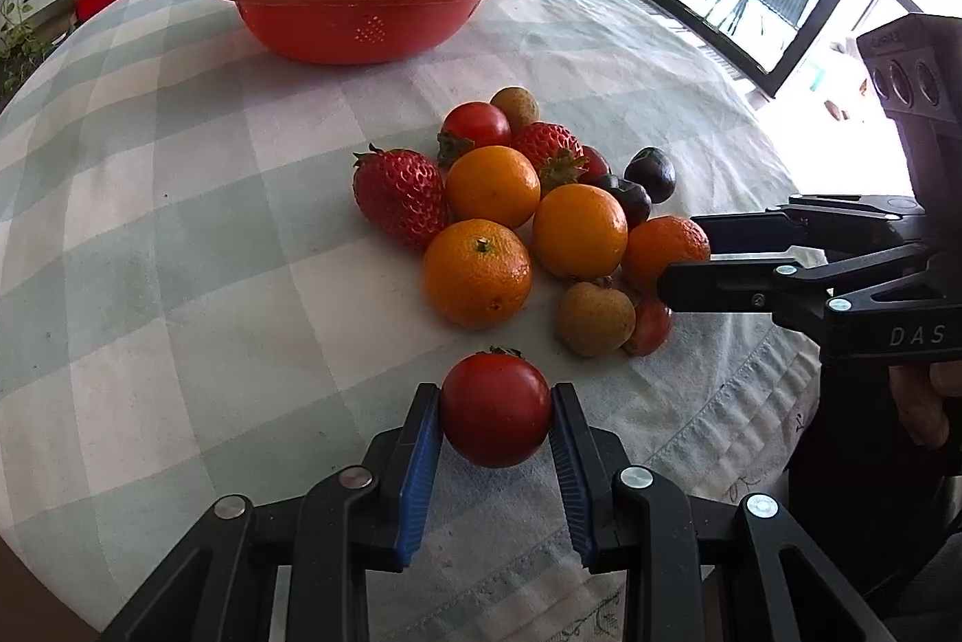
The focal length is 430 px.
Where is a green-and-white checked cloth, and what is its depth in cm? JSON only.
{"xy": [165, 207], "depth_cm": 14.2}
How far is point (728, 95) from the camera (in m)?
0.321
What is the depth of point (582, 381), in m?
0.149
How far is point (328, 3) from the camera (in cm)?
14.4
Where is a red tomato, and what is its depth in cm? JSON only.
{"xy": [496, 418], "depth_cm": 10.4}
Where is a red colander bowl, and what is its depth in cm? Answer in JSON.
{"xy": [360, 2], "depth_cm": 14.8}
